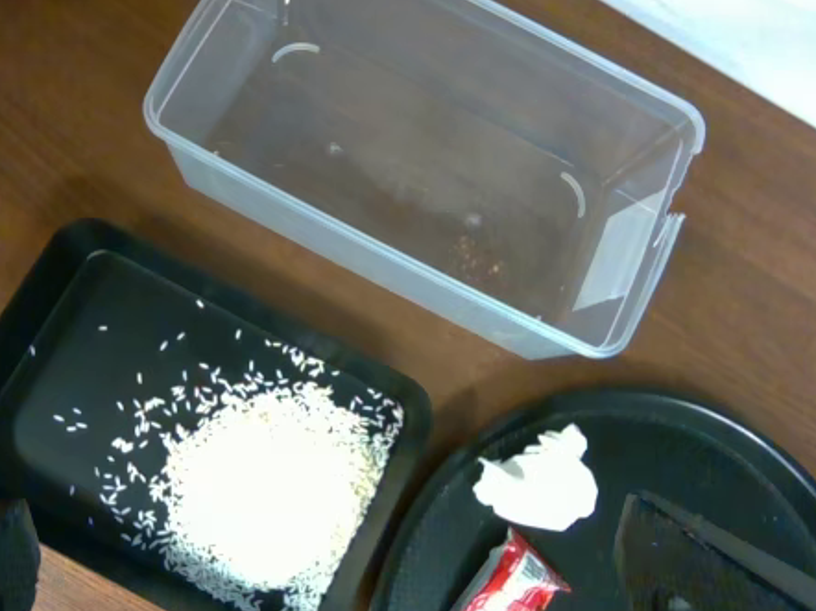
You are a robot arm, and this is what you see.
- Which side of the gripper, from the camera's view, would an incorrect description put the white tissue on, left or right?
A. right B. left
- B. left
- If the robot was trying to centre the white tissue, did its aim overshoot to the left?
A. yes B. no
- A. yes
